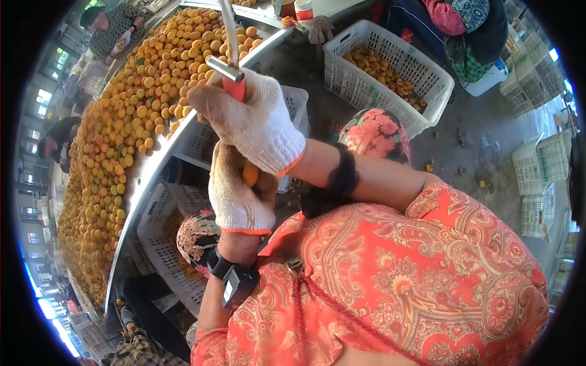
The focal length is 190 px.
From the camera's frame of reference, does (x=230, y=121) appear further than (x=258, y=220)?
No

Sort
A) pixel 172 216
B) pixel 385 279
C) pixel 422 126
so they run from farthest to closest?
1. pixel 172 216
2. pixel 422 126
3. pixel 385 279

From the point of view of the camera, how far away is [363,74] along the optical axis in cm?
56.9

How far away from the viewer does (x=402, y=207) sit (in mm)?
224

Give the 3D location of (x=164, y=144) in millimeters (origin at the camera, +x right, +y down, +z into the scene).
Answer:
(-447, -117, 494)

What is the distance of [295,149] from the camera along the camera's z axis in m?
0.178

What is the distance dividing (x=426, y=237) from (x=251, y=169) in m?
0.202

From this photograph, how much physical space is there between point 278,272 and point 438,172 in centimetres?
94.7

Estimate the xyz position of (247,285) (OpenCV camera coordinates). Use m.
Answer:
(-0.058, 0.119, 0.181)

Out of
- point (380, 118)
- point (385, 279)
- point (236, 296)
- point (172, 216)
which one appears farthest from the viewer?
point (172, 216)

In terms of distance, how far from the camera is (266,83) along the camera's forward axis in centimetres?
14.7

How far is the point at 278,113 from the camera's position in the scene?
0.157 m

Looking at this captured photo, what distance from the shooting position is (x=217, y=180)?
0.641 ft

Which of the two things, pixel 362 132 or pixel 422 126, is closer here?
pixel 362 132

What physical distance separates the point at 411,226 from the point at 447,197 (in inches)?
2.70

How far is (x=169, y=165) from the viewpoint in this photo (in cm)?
76.4

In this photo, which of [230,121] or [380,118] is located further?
[380,118]

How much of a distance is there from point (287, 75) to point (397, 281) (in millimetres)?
1034

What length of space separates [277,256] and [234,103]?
19.3cm

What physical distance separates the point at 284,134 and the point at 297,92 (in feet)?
1.619

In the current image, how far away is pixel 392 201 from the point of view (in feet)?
0.730

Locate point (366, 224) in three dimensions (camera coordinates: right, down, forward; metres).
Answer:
(0.069, 0.046, 0.180)

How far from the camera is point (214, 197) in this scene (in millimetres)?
195
